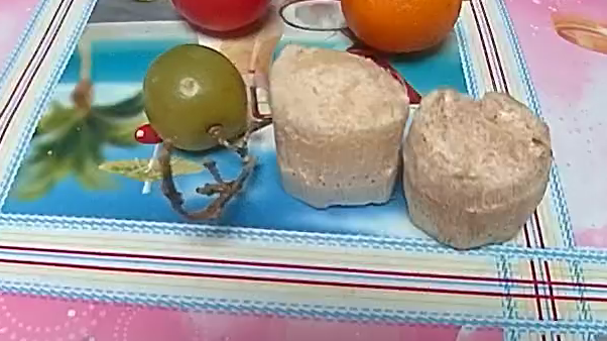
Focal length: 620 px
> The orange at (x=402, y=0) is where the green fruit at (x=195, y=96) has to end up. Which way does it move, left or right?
Right.
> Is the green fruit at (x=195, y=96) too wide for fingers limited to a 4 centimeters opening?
No.
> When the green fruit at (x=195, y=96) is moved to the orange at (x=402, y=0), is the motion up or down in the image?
Up.
